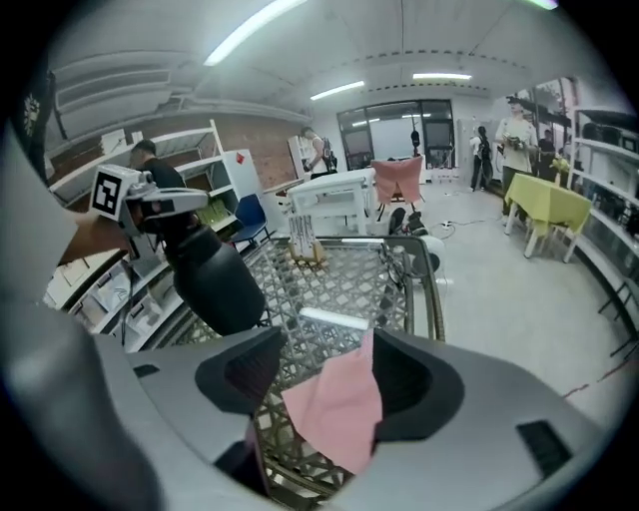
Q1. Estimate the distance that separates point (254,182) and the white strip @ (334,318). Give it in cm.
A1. Approximately 253.7 cm.

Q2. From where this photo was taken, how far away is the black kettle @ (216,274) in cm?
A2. Approximately 21.5 cm.

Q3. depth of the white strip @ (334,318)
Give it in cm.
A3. Approximately 27.9 cm.

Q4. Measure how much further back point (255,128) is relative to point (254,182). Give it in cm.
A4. Approximately 43.6 cm.

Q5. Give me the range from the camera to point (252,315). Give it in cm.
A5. Approximately 27.0 cm.

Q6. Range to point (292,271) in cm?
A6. Approximately 44.0 cm.

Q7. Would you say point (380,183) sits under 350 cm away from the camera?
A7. Yes.

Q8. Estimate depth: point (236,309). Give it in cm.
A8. Approximately 24.3 cm.

